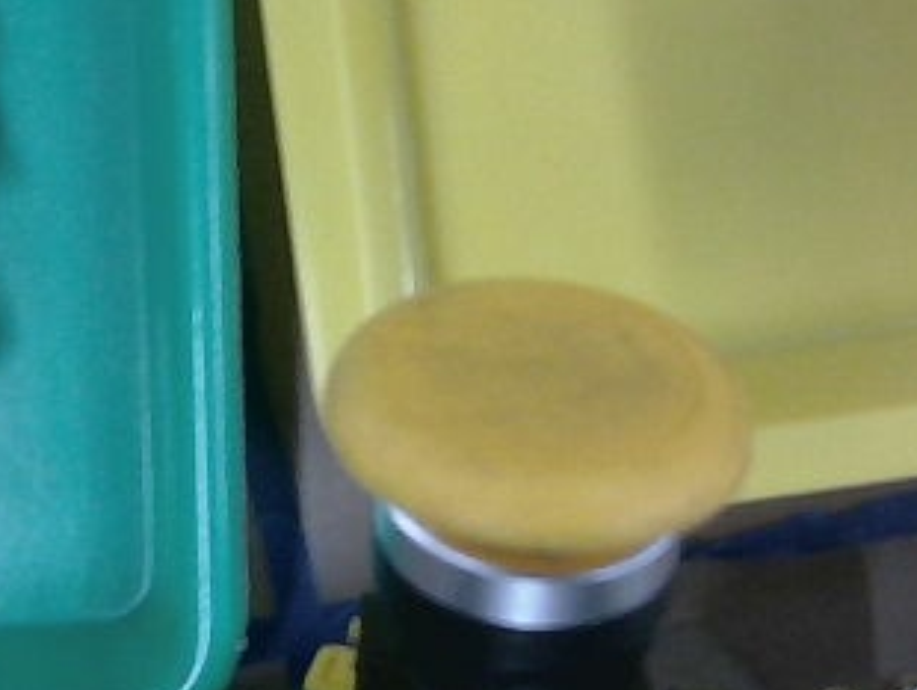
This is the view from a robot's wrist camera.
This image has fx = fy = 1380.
Prompt: Does the width of the yellow button at (548, 421) exceed 2.2cm?
A: No
B: Yes
Response: B: Yes

Prompt: For this image, determine the depth of the yellow button at (548, 421).
A: 13.0cm
B: 19.8cm
Response: A: 13.0cm

